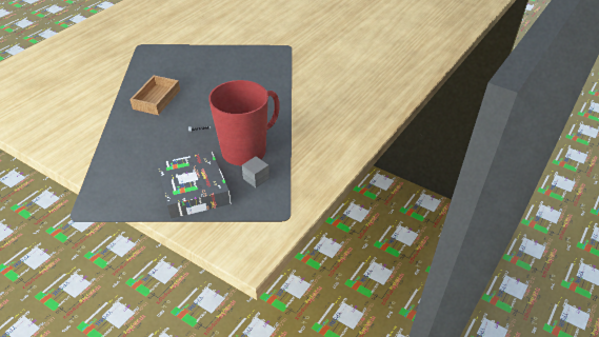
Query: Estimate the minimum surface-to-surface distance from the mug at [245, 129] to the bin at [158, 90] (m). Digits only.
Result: 0.163
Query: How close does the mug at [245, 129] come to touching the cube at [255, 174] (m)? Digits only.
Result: 0.015
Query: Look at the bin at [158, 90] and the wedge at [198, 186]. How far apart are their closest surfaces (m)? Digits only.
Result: 0.141
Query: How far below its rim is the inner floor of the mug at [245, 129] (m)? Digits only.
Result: 0.115
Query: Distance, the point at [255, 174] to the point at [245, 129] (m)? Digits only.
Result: 0.077
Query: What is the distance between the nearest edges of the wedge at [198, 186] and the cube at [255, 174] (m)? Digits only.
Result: 0.035
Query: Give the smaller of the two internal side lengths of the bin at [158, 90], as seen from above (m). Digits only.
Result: 0.050
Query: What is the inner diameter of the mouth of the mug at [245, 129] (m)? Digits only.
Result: 0.094
